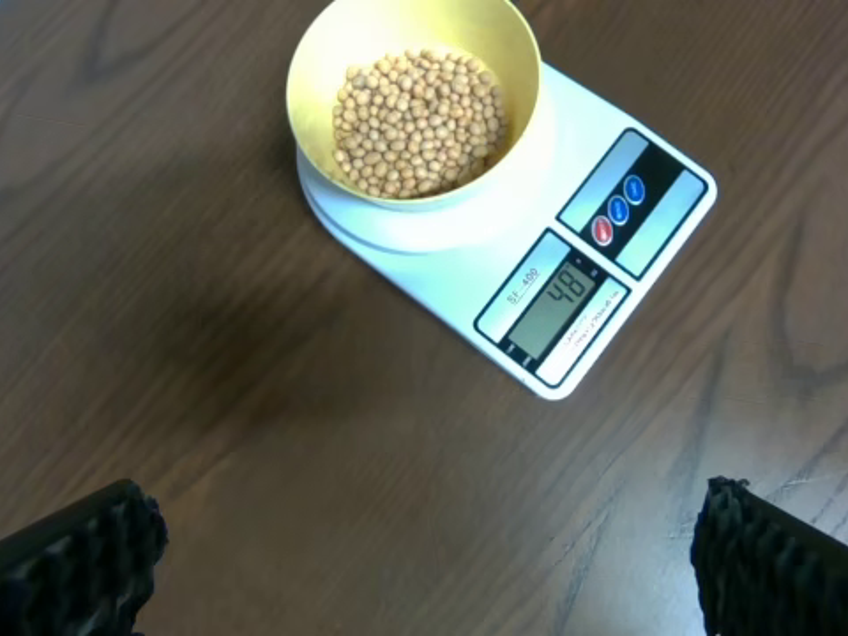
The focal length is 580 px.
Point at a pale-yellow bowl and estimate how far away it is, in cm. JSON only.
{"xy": [363, 29], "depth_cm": 29.1}
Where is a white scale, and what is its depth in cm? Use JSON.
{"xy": [530, 271], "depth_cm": 30.3}
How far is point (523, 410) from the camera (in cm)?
30.7
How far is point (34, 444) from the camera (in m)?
0.335
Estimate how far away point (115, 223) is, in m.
0.360
